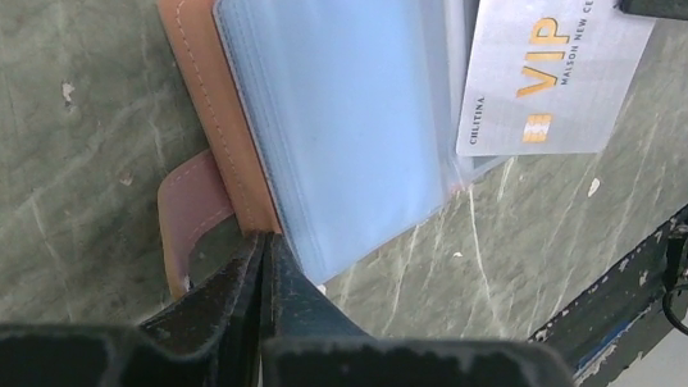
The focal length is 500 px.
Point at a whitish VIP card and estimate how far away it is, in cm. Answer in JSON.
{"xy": [556, 50], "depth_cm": 15.8}
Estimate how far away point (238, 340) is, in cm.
9.0
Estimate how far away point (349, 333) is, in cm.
7.8
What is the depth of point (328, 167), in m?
0.148
